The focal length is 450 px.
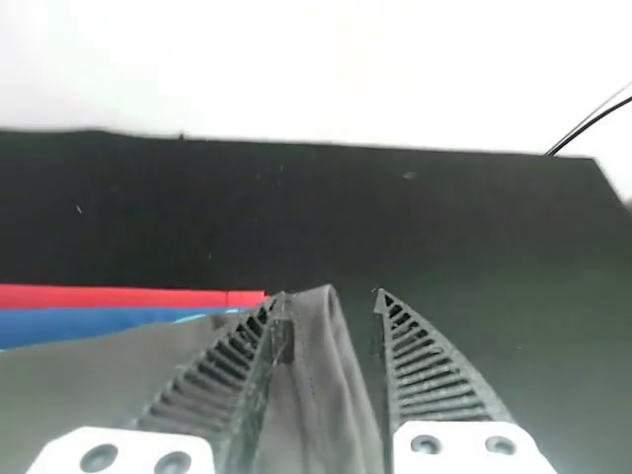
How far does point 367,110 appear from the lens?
0.336m

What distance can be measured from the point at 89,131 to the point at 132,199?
0.056 metres

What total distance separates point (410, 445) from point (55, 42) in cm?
29.3

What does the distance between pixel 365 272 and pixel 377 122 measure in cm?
13.2

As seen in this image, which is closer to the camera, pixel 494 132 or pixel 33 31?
pixel 33 31

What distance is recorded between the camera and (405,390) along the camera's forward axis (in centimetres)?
9.1

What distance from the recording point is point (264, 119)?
0.322 meters

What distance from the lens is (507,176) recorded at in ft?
1.171

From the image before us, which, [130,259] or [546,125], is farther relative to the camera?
[546,125]

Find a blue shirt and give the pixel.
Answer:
(89,323)

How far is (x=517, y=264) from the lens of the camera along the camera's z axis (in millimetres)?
311

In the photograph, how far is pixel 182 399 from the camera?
0.088 metres

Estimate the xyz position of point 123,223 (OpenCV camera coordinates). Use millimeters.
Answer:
(-103, -4, 247)

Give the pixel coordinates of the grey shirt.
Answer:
(317, 394)

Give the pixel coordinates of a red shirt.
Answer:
(118, 295)

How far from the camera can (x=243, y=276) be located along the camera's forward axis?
24.9 centimetres

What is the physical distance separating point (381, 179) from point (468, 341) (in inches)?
4.80

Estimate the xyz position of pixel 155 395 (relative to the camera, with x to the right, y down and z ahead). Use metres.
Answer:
(-0.030, 0.032, 0.088)

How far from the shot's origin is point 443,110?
0.352m
